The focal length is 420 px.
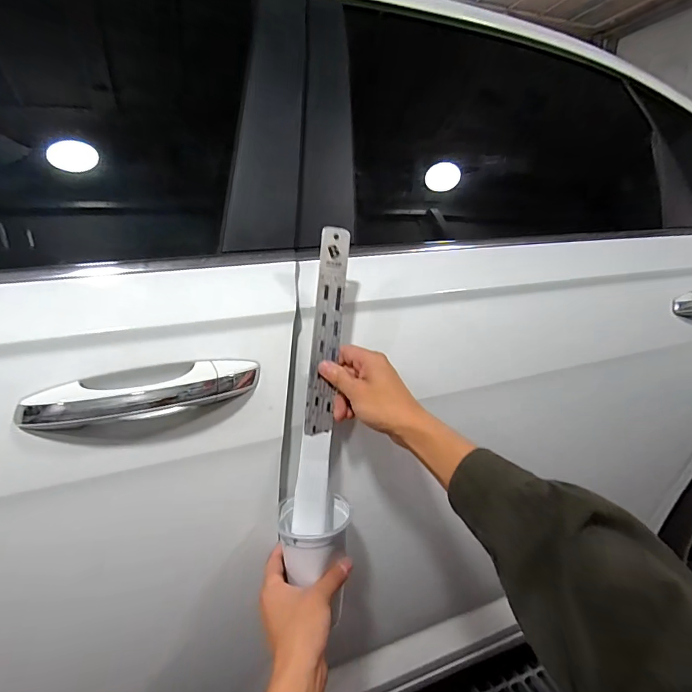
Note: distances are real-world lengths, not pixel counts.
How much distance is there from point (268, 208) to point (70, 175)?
4.851 feet

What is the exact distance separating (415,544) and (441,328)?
308 millimetres

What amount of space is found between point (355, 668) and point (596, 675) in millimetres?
522

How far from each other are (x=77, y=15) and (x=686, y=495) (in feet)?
6.925

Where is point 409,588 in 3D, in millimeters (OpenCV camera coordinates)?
(93, 355, 616)

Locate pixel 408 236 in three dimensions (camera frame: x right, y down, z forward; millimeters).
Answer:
(303, -533, 2047)

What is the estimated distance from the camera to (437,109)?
180.2 cm

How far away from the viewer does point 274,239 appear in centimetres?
52.3

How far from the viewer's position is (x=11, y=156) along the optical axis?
1.413m

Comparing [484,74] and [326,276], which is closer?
[326,276]

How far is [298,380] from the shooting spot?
49.5 cm

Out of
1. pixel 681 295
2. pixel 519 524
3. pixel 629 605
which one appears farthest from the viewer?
pixel 681 295

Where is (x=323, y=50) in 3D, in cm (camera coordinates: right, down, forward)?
(-3.2, -41.8, 59.6)

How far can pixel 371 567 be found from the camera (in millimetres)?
567

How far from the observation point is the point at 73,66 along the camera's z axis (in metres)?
1.404

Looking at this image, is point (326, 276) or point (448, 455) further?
point (326, 276)

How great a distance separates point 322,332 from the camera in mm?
467

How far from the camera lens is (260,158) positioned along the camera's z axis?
1.719ft

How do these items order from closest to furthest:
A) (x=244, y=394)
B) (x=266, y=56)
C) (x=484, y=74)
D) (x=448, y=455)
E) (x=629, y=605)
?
(x=629, y=605) < (x=448, y=455) < (x=244, y=394) < (x=266, y=56) < (x=484, y=74)

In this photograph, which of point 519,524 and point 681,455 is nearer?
point 519,524

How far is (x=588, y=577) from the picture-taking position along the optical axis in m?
0.269

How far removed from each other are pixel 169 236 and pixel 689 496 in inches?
79.39

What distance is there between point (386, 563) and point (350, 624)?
0.106 meters
